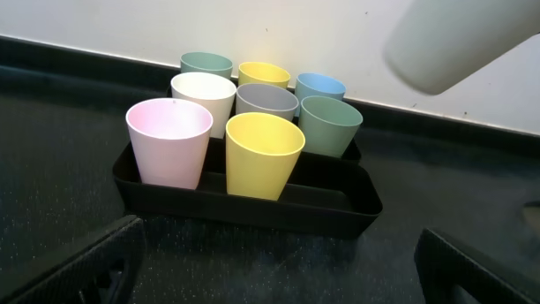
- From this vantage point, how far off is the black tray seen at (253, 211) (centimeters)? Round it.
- around 27 centimeters
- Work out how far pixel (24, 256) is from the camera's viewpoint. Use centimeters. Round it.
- around 22 centimeters
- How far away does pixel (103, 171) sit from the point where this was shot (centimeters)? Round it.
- around 31 centimeters
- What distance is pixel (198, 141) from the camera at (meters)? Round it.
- around 0.25 meters
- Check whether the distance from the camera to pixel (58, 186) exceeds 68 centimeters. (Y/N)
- N
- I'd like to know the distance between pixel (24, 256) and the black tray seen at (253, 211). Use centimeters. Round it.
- around 18 centimeters
